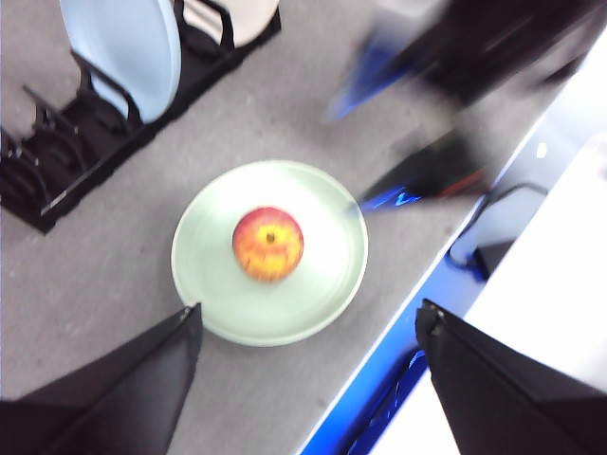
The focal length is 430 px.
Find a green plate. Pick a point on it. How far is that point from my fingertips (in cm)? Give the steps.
Where the fingertips would meet: pixel (310, 315), depth ≈ 13.3 cm
Green plate: pixel (249, 312), depth ≈ 43.5 cm
Forward = object depth - fingertip depth = 43.5 - 13.3 = 30.2 cm
Right of the fingertips ≈ -6.1 cm
Down from the fingertips ≈ 5.8 cm
Straight-line distance = √(forward² + right² + down²) = √(30.2² + (-6.1)² + 5.8²) = 31.4 cm
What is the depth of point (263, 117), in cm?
53.8
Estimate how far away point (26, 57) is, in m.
0.605
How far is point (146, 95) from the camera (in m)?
0.504
